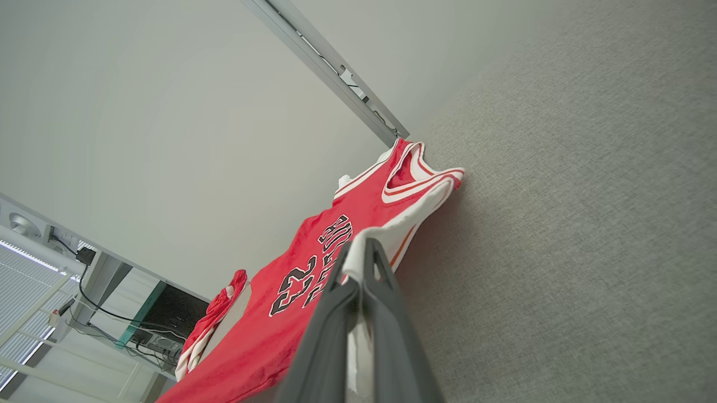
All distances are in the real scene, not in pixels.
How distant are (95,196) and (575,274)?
1223 millimetres

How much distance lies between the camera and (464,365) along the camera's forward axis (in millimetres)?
175

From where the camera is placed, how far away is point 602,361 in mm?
129

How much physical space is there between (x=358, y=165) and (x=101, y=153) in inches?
30.00

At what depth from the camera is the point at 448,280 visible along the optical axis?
0.713 ft

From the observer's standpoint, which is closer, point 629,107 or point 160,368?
point 629,107

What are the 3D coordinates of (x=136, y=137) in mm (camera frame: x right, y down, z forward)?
(-625, -247, 767)

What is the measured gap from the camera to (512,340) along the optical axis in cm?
16.2

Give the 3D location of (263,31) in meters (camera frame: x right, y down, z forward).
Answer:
(-0.218, -0.446, 0.629)

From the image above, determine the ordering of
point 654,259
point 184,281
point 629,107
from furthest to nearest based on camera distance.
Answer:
point 184,281
point 629,107
point 654,259

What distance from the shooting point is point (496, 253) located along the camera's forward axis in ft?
0.657

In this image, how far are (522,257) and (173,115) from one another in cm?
87.7

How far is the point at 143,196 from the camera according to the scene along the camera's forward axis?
0.875 m

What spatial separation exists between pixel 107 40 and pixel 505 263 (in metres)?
0.955

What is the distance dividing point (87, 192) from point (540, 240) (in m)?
1.219

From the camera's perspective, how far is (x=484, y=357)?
169mm

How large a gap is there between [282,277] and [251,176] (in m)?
0.490

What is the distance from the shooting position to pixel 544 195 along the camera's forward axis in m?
0.197

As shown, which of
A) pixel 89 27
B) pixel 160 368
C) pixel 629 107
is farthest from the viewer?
pixel 160 368

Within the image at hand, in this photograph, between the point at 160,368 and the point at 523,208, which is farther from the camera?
the point at 160,368

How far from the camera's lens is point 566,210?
18.0 centimetres

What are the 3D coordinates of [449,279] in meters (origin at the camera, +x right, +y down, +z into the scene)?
(0.073, 0.043, 0.219)
